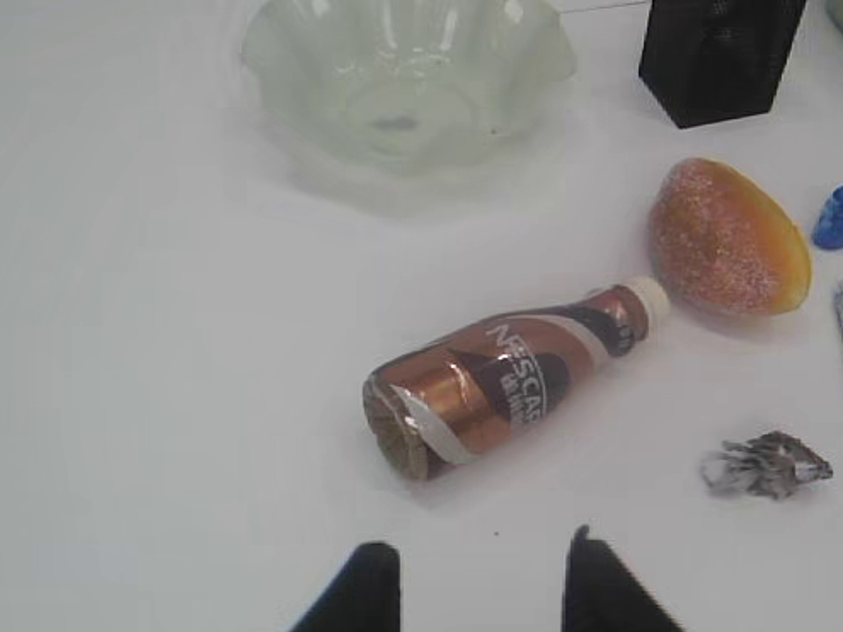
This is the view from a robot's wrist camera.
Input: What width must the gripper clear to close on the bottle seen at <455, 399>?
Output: About 0.054 metres.
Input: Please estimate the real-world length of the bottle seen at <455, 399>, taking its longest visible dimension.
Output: 0.170 metres, roughly.
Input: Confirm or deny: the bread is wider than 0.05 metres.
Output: Yes
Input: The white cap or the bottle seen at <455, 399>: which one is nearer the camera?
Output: The bottle is nearer.
